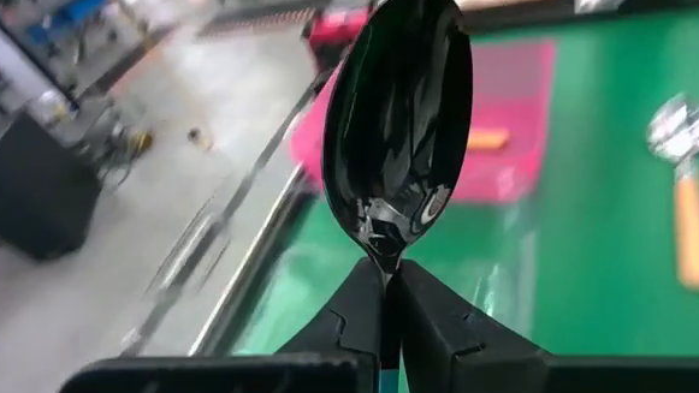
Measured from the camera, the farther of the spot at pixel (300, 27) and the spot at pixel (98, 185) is the spot at pixel (300, 27).
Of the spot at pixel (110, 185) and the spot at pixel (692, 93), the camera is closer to the spot at pixel (692, 93).
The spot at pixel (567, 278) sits 0.3m from the camera.
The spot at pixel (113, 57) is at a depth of 3.8m.
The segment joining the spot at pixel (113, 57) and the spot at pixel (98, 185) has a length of 2.0m.
